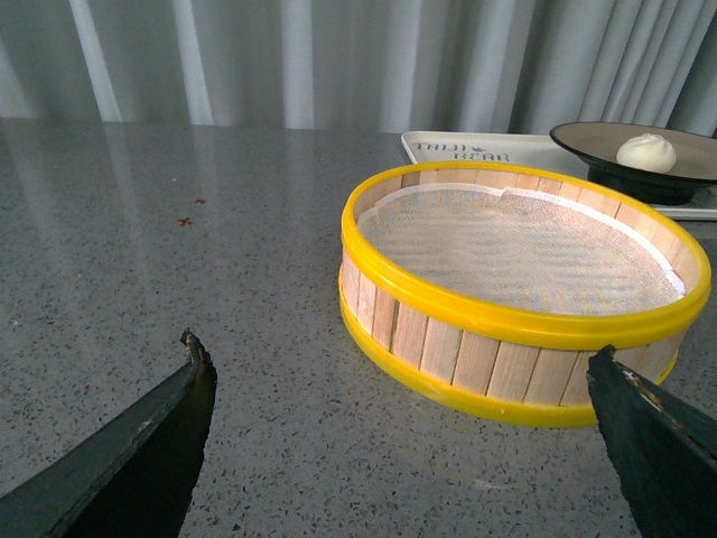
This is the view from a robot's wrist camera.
From the wrist camera, does the yellow-rimmed steamer basket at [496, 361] show up left or right of the gripper? Answer: right
The yellow-rimmed steamer basket: still ahead of the fingertips after they advance 0.04 m in the direction they face? Answer: yep
